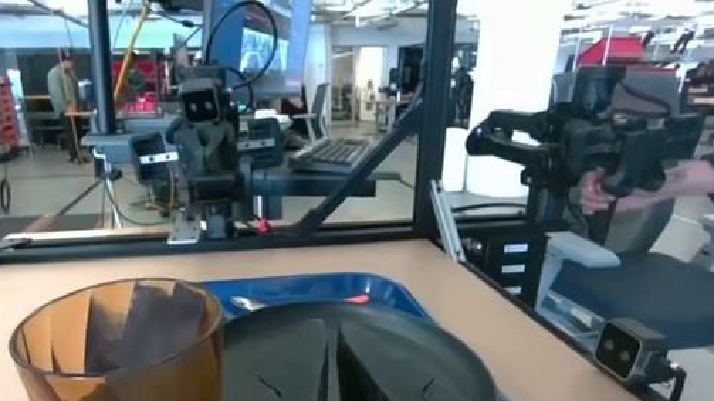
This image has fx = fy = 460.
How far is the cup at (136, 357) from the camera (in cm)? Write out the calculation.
Physical span ≈ 8.8 cm
Edges: (12, 357), (220, 357)
Span in the image = 220 - 12 = 208 px
Distance from the camera = focal length * physical span / span in the image = 460 * 8.8 / 208 = 19.5 cm
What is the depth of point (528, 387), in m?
0.437
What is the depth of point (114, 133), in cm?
119.1
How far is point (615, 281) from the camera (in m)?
1.368
